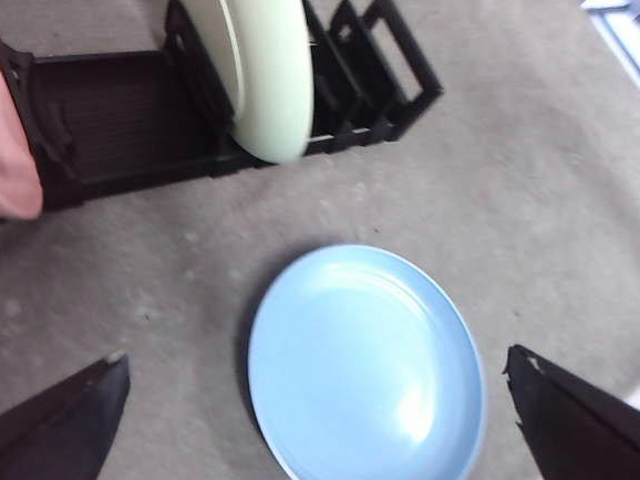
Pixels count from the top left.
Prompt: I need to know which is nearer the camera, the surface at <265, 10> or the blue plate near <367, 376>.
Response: surface at <265, 10>

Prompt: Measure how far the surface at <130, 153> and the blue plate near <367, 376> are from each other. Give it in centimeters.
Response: 25

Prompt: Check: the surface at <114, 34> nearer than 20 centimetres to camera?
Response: no

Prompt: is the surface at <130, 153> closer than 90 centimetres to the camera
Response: yes

